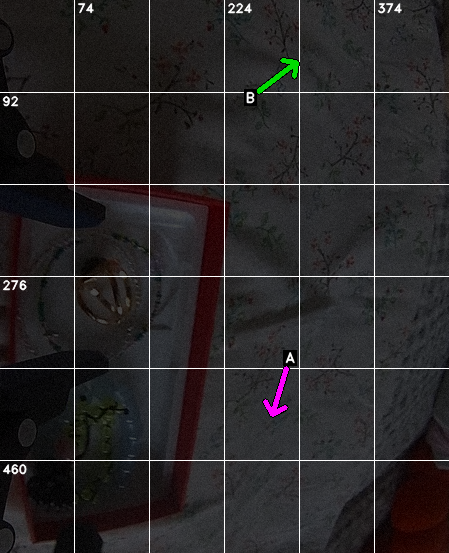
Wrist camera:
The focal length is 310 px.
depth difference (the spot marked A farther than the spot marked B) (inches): 3.1
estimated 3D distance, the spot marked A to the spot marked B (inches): 11.9
